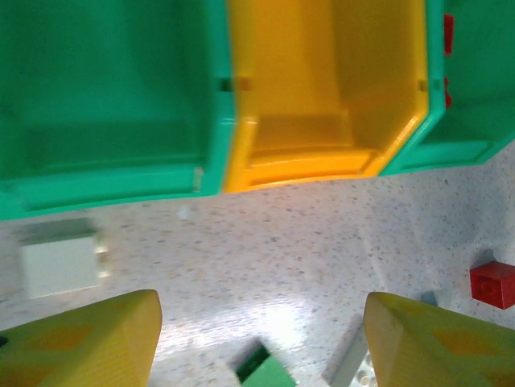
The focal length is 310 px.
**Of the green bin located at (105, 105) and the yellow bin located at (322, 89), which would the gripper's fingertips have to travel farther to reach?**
The yellow bin

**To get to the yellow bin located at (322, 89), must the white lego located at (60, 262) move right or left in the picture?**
Right

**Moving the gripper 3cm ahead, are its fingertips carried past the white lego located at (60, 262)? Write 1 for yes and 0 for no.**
0

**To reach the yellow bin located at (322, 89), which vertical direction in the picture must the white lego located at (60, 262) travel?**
Up

